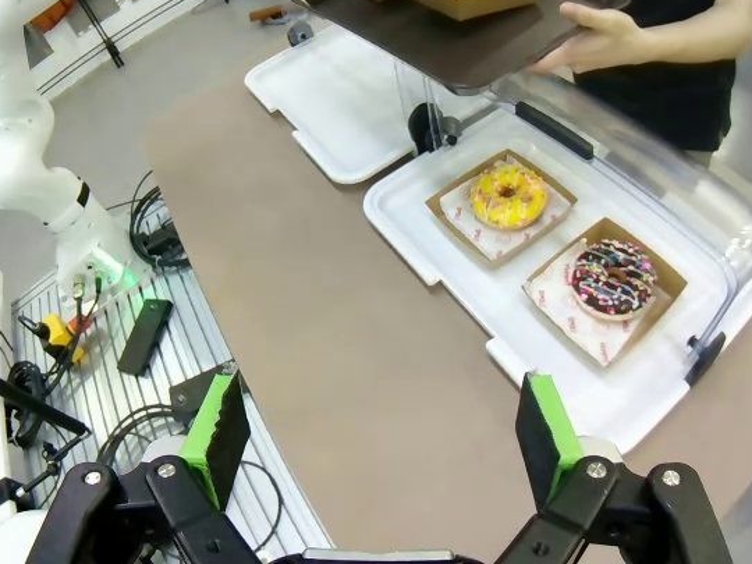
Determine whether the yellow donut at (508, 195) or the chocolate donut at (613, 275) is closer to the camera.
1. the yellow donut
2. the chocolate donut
2
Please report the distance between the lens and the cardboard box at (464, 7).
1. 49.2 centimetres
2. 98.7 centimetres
1
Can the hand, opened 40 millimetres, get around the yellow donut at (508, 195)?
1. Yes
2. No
2
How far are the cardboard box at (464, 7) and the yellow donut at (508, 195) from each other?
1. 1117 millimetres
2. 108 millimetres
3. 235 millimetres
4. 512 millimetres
3
